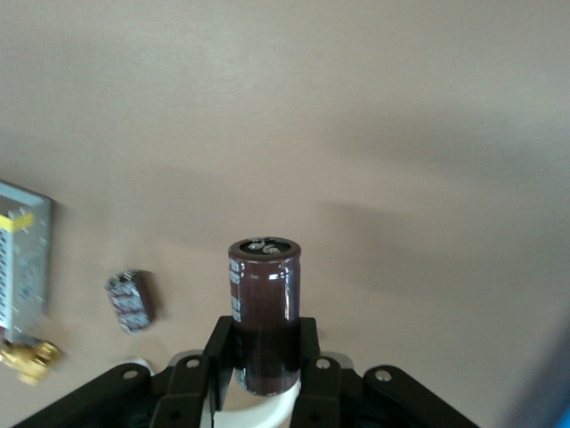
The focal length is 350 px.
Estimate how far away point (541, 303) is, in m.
0.26
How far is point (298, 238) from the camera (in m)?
0.27
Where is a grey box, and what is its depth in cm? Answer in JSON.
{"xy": [23, 259], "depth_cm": 28.8}
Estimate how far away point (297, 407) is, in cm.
8.9
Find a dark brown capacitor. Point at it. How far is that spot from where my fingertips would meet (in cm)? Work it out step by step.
Where the fingertips would meet: at (266, 348), depth ≈ 16.4 cm
Dark brown capacitor: at (264, 312), depth ≈ 14.2 cm
Ahead = object depth - fingertip depth = 14.2 - 16.4 = -2.2 cm
Right of the fingertips ≈ 0.1 cm
Down from the fingertips ≈ -2.3 cm
Straight-line distance = √(ahead² + right² + down²) = √((-2.2)² + 0.1² + (-2.3)²) = 3.2 cm
